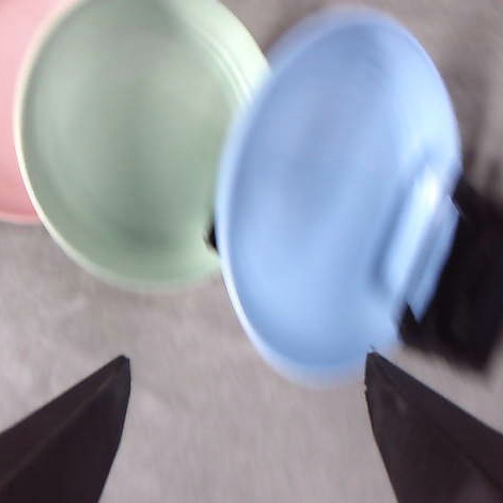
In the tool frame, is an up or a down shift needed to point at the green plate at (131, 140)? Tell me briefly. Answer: You'd move up.
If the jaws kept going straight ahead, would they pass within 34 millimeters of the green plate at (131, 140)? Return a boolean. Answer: false
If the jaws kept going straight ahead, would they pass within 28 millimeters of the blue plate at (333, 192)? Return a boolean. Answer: false
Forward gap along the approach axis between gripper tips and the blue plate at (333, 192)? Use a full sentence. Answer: Ignoring sideways offset, the blue plate at (333, 192) is ahead of the fingertips along the tool axis by 19.8 centimeters.
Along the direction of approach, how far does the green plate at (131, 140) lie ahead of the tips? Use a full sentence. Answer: In the gripper's forward direction, the gap from the tips to the green plate at (131, 140) measures 23.1 centimeters.
